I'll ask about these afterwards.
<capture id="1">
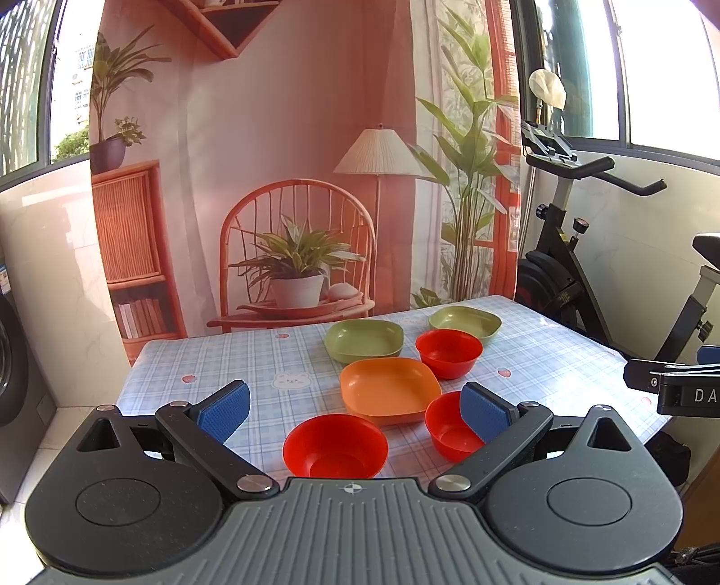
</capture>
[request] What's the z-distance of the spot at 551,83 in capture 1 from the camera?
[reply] 106.4 cm.
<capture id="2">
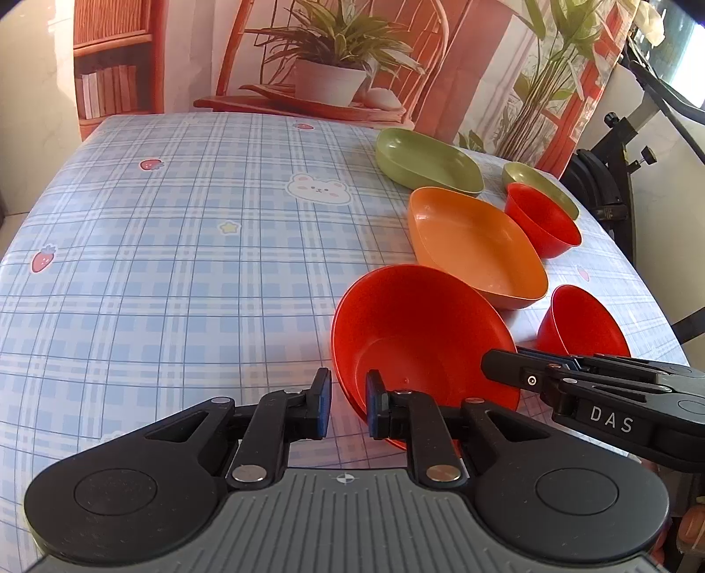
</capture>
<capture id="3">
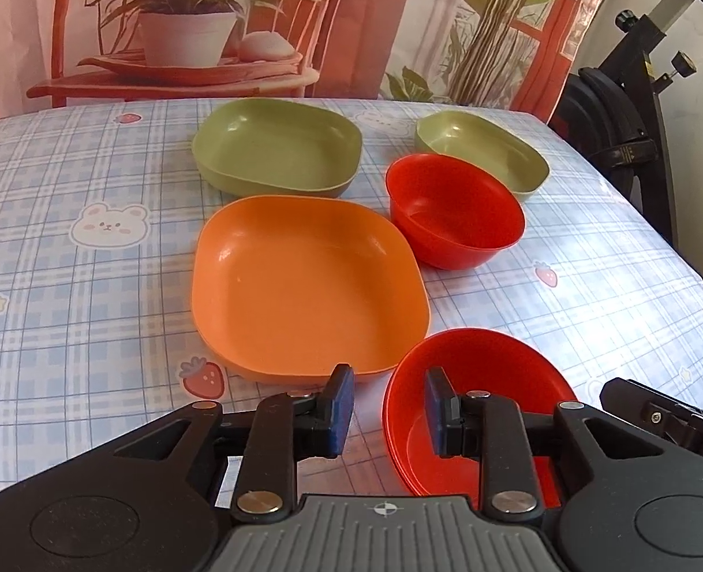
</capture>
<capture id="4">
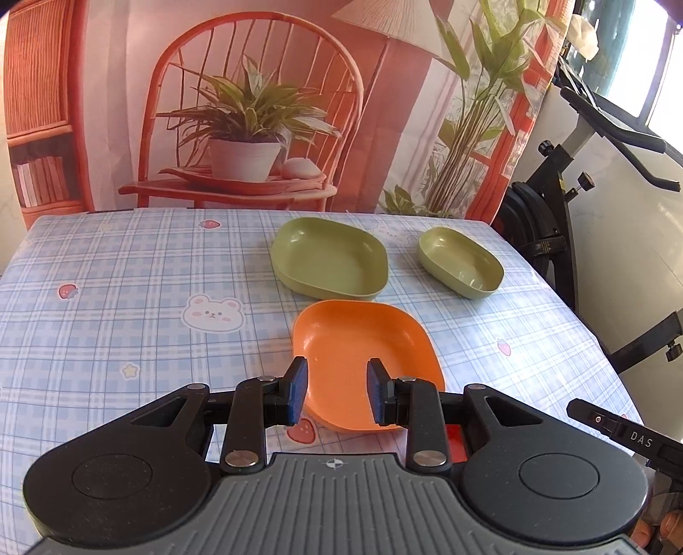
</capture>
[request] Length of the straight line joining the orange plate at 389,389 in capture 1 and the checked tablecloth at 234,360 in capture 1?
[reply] 30.1 cm.
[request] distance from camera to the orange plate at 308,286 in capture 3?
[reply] 29.5 cm.
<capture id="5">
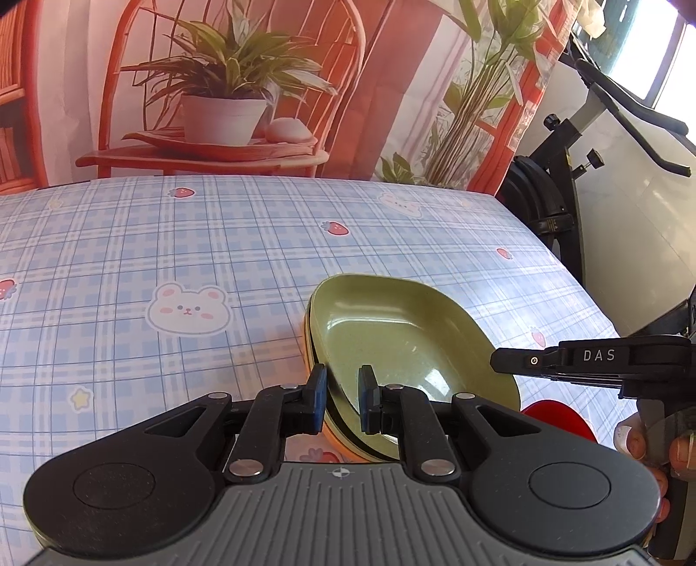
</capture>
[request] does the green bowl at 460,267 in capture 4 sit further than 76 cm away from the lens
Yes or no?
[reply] No.
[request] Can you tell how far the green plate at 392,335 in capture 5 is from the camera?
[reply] 23.5 cm.
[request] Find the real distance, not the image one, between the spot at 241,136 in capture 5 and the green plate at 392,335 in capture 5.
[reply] 43.0 cm.
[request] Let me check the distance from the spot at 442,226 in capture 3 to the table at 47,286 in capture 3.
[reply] 32.5 cm.
